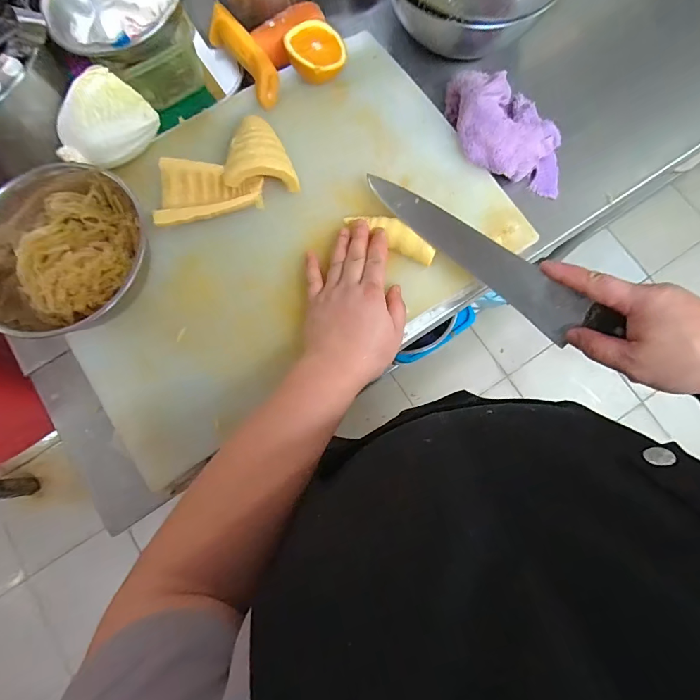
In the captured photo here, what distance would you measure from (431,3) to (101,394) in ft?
1.755

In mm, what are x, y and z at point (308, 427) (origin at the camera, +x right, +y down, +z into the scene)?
(-33, 62, 328)

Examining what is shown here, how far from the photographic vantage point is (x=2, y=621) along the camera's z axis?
114.0 cm

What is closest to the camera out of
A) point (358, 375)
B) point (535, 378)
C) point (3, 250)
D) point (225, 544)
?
point (225, 544)

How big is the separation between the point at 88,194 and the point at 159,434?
25.2 cm

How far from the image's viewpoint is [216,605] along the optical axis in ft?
0.797

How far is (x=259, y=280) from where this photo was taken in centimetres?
45.1

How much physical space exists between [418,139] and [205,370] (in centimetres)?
35.5

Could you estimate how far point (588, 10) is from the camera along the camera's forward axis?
2.656 feet

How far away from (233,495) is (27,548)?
1.320 metres

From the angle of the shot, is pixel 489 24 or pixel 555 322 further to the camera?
pixel 489 24

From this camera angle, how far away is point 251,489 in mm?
289

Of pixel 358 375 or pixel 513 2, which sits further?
pixel 513 2

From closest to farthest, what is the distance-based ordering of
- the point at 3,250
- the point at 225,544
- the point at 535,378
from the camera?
the point at 225,544 < the point at 3,250 < the point at 535,378

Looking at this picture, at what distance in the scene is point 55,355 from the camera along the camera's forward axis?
0.471 meters

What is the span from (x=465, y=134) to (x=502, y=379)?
933 millimetres

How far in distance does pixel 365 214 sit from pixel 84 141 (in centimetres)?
30.1

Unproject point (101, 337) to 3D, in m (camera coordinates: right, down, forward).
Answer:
(-0.256, -0.012, 0.430)

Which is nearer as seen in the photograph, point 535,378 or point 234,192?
point 234,192

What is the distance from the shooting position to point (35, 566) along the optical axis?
1.207 meters

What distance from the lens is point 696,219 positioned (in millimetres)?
1289

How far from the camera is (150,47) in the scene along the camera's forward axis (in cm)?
45.8

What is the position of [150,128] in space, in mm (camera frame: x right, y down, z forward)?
(-218, -242, 457)
